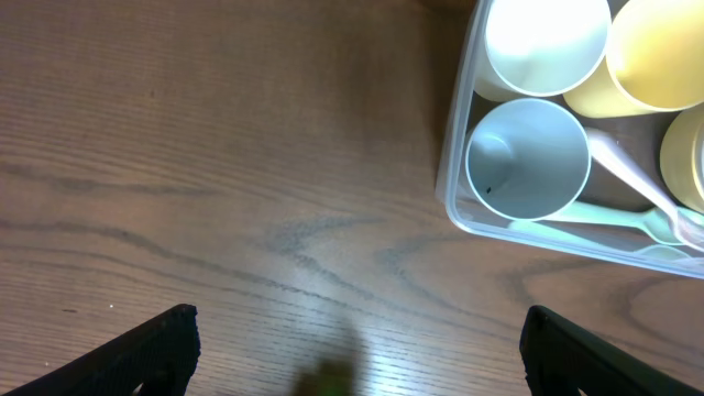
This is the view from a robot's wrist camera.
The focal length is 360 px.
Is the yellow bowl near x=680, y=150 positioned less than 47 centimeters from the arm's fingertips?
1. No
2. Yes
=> 2. Yes
